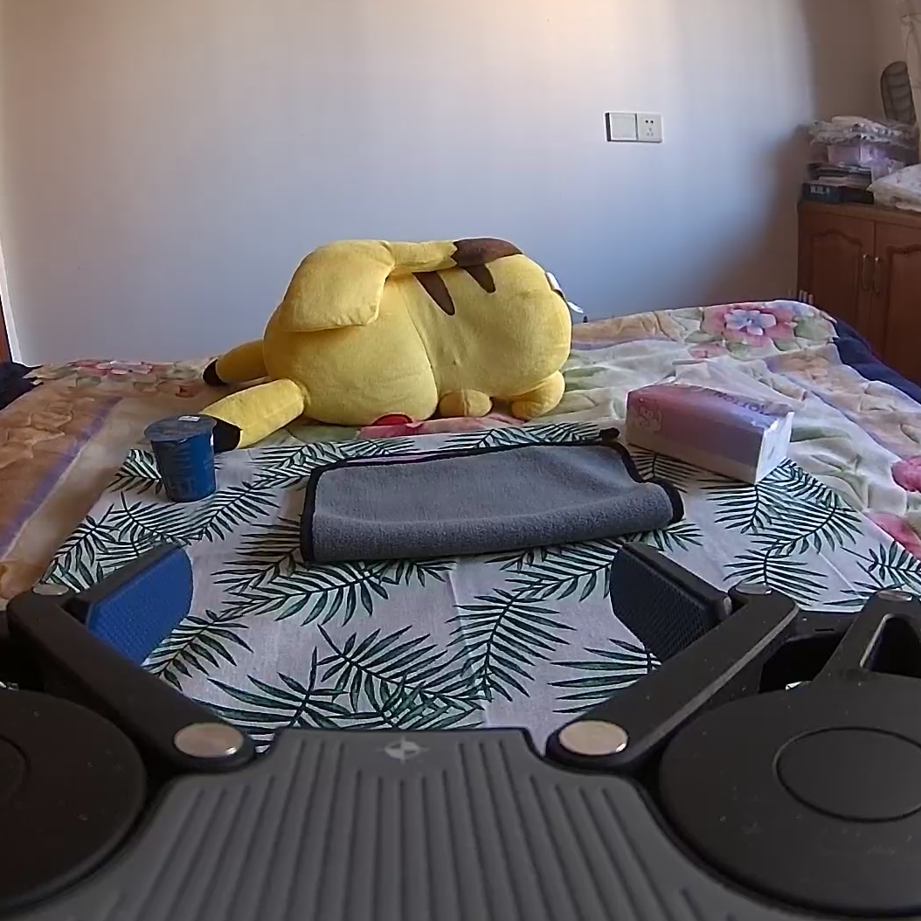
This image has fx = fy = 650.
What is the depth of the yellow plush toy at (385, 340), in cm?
78.8
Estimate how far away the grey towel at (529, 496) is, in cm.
50.3
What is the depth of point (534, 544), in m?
0.467
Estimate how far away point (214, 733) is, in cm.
6.1
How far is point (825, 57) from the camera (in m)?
1.555
